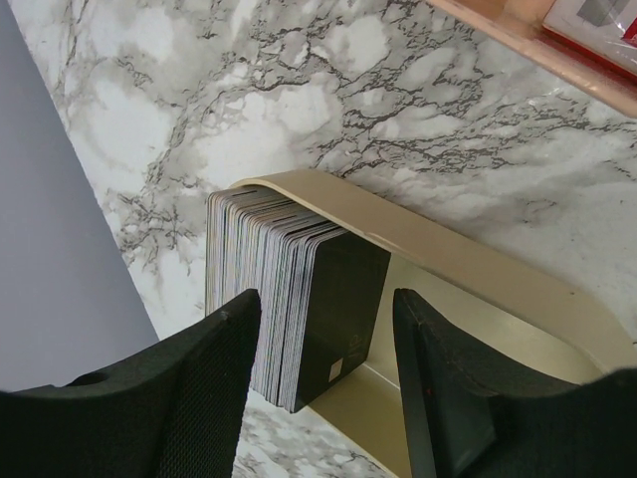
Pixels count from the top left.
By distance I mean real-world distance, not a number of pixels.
Between point <349, 27> and point <324, 273>, the distance is 10.7 centimetres.
The straight-line distance between point <410, 395> and point <492, 103> is 10.9 centimetres.
The camera sees point <492, 103> at a depth of 15.6 centimetres.
Measured from the camera, the farther of point <392, 409> and point <324, 273> is point <392, 409>.
The range from the camera to point <365, 143> is 19.6 centimetres.
Point <410, 395> lies at roughly 11.3 centimetres from the camera.
Point <349, 27> lies at roughly 18.5 centimetres from the camera.
The camera is separated from point <41, 137> by 40.4 centimetres.
